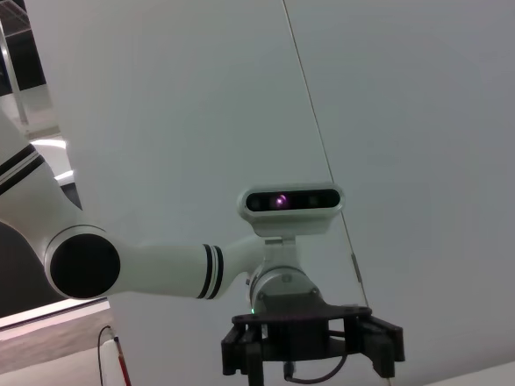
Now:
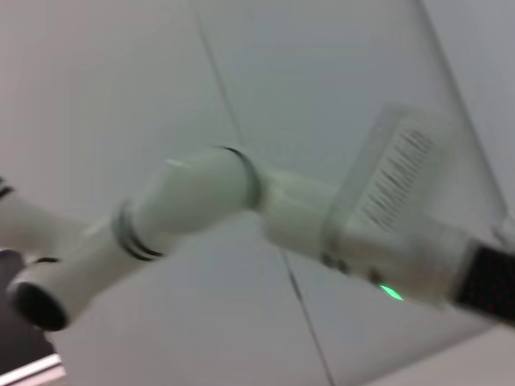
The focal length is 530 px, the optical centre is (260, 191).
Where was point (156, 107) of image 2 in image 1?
[214, 59]
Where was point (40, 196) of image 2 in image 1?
[90, 146]
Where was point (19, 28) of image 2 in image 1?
out of view
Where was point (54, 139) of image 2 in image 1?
[107, 86]
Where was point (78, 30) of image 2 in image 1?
out of view
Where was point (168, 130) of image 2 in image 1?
[225, 85]
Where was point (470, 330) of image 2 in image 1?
out of view
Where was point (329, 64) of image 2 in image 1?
[412, 21]
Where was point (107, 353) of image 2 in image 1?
[146, 313]
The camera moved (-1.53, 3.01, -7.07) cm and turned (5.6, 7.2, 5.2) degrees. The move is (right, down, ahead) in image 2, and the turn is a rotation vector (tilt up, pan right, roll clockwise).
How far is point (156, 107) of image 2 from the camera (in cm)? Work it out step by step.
Match in image 1: (214, 59)
Lens distortion: small
Without the rotation = (214, 59) rotated by (-5.6, -7.2, -5.2) degrees = (138, 118)
Parallax in x = 138 - 156 = -18 px
Pixels from centre = 138 - 260 = -122 px
Depth = (focal length × move right - pixels from centre × move ahead) / parallax = (530 × (-1.53) - (-122) × (-7.07)) / (-18) = (-810.9 - 862.54) / (-18) = -1673.44 / (-18) = 93.0 cm
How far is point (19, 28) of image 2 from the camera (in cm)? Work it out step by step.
Match in image 1: out of view, so can't triangulate
Estimated depth ≈ 93.5 cm
